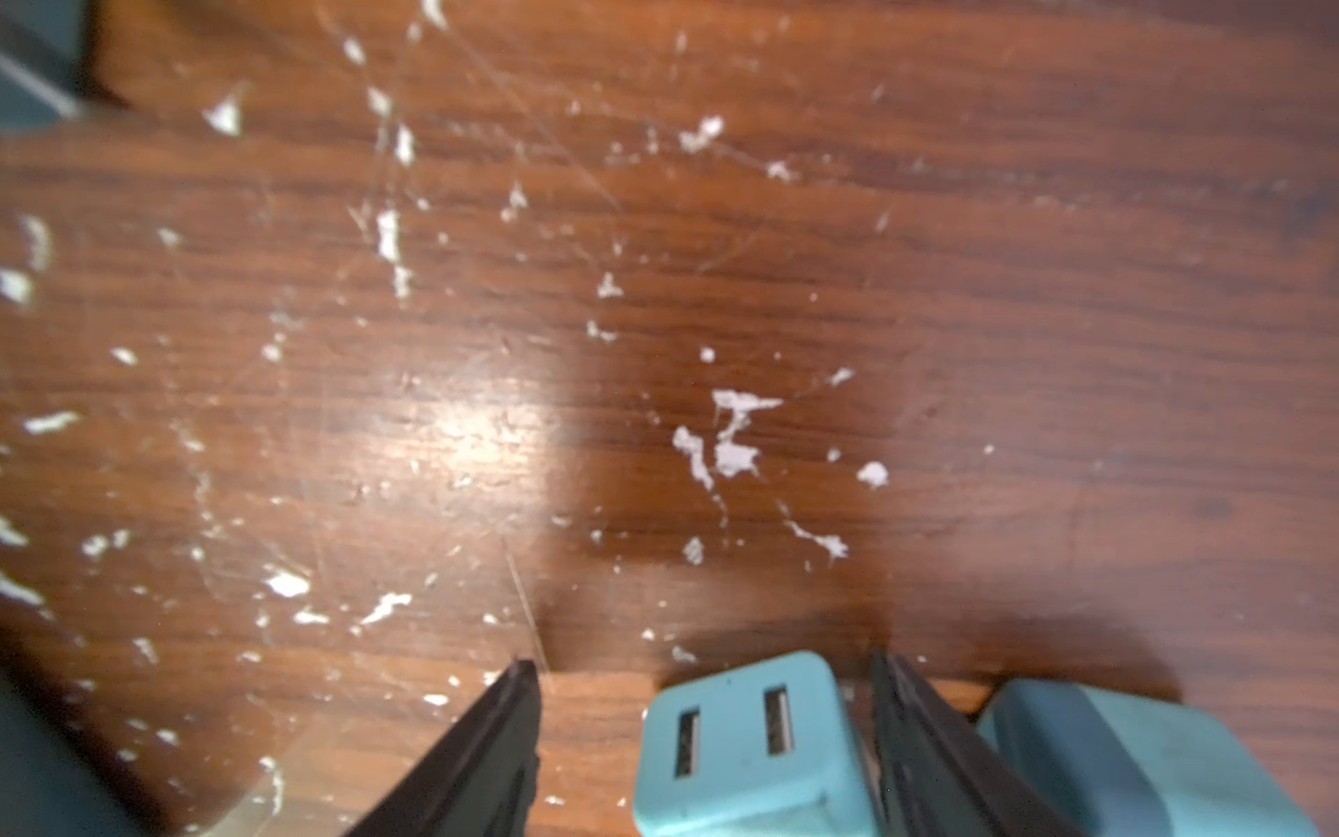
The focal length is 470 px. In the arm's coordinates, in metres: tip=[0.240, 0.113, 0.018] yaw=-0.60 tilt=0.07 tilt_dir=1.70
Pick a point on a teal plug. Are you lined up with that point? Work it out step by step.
Teal plug: at (750, 745)
Where the gripper would land: (687, 689)
Error right in the image ~ 0.012 m
Error up in the image ~ 0.000 m
Image right, in the arm's axes = (cos(yaw), sin(yaw)) = (cos(-0.60), sin(-0.60)) = (0.825, -0.565)
Image up, in the arm's axes = (-sin(yaw), cos(yaw)) = (0.565, 0.825)
Move = error right * image right + error up * image up = 0.012 * (0.825, -0.565) + 0.000 * (0.565, 0.825) = (0.010, -0.007) m
Target = tip + move = (0.240, 0.113) + (0.010, -0.007) = (0.250, 0.106) m
Distance to move = sqrt(0.010**2 + (-0.007)**2) = 0.012 m
Lined up (within 0.02 m)? 0.012 < 0.02, so yes
